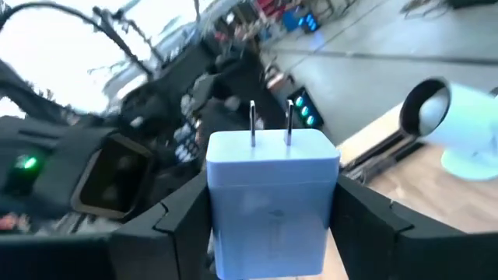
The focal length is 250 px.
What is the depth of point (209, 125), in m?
0.175
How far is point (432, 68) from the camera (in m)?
2.293
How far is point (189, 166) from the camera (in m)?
0.191
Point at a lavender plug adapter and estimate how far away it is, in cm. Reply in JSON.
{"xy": [271, 200], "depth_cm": 8.5}
